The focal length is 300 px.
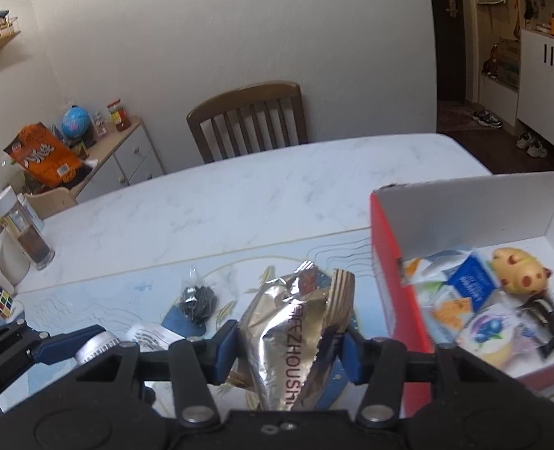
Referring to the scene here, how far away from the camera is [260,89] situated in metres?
1.102

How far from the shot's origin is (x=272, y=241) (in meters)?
0.436

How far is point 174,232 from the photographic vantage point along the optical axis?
1.679ft

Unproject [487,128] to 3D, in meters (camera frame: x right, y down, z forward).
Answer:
(1.806, -0.890, 2.108)

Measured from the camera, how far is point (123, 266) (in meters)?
0.475

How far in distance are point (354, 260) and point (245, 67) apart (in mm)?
1011

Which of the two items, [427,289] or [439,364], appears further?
[427,289]

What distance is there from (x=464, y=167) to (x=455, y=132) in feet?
6.943

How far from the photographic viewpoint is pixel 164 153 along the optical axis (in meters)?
1.325

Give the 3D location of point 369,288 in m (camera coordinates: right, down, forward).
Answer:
(0.107, 0.073, 0.336)

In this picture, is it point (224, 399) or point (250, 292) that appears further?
point (250, 292)

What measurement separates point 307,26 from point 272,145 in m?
0.527

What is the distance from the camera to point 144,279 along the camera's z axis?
43.6 centimetres

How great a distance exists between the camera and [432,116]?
1.201m

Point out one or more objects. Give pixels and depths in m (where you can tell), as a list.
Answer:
- crumpled gold foil packet (292, 339): 0.108 m
- open red box (382, 262)

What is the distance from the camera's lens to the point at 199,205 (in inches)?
22.04

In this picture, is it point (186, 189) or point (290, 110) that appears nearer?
point (186, 189)

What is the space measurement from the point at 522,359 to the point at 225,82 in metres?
1.250
